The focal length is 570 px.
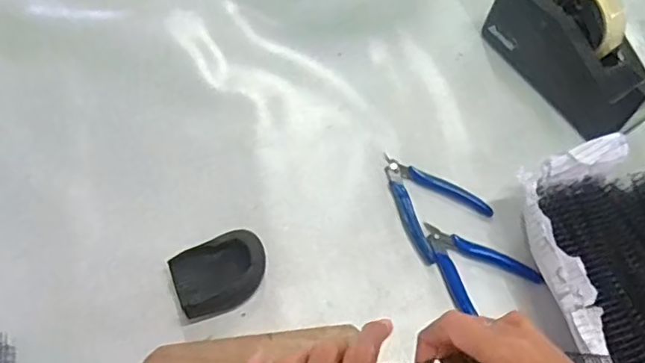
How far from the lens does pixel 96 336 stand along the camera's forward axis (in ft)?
1.612

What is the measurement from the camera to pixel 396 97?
25.15 inches

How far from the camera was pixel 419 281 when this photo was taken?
544 millimetres

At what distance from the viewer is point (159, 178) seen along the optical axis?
0.564 metres

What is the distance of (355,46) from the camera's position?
25.69 inches

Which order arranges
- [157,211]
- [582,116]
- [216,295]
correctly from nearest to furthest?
[216,295] → [157,211] → [582,116]

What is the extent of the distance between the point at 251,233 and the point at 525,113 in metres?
0.338

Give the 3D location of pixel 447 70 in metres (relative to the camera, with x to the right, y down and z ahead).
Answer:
(0.145, -0.128, 0.656)

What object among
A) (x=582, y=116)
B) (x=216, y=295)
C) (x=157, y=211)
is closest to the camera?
(x=216, y=295)

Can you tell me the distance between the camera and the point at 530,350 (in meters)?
0.336

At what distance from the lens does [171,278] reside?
0.517m

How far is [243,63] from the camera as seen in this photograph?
2.023ft

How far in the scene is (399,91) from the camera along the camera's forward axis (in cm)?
64.2

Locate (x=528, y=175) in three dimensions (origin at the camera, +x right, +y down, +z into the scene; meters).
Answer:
(0.196, -0.005, 0.541)

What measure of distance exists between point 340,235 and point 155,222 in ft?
0.590

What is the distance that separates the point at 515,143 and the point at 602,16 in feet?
0.498

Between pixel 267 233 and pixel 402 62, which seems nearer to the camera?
pixel 267 233

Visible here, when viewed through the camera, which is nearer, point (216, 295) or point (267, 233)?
point (216, 295)

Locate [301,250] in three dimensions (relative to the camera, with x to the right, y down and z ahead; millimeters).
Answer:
(-21, 67, 551)

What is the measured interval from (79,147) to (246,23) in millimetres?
227

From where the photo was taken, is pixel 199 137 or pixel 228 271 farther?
pixel 199 137

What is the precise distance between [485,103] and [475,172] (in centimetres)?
9.2

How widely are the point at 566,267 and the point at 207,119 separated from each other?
37.0cm
